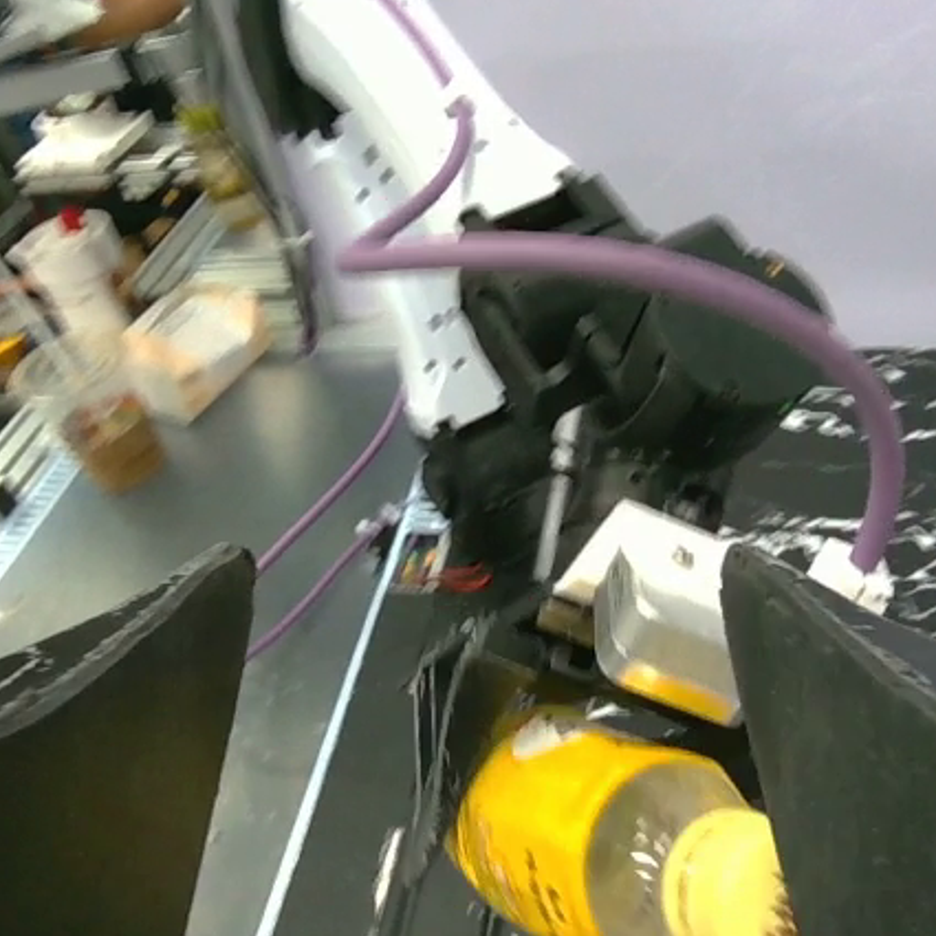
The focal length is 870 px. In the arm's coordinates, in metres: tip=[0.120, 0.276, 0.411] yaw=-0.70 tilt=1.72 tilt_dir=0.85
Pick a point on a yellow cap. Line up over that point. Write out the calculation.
Yellow cap: pixel (730, 921)
Going straight down, the gripper lands at: (538, 824)
Error right in the picture ~ 0.036 m
Error up in the picture ~ -0.040 m
Picture right, in the arm's axes = (cos(yaw), sin(yaw)) = (cos(-0.70), sin(-0.70)) = (0.765, -0.644)
Picture up, in the arm's axes = (-sin(yaw), cos(yaw)) = (0.644, 0.765)
Move = error right * picture right + error up * picture up = 0.036 * (0.765, -0.644) + (-0.040) * (0.644, 0.765) = (0.002, -0.054) m
Goal = tip + move = (0.120, 0.276) + (0.002, -0.054) = (0.122, 0.222) m
Distance to move = sqrt(0.002**2 + (-0.054)**2) = 0.054 m
Lined up before the move (within 0.02 m)? 0.054 >= 0.02, so no
